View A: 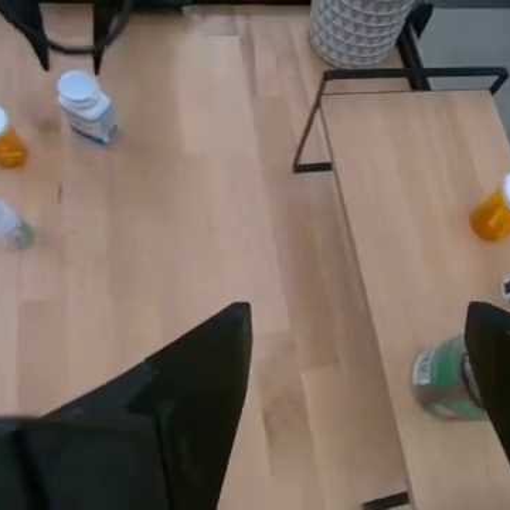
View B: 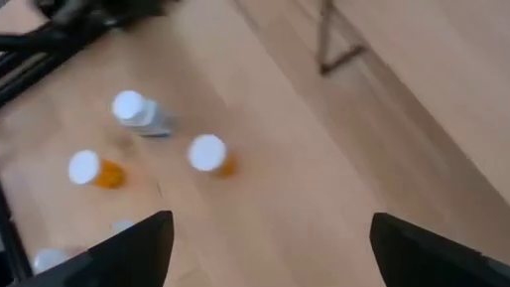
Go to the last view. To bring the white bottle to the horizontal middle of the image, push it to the right.
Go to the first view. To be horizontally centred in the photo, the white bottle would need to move right.
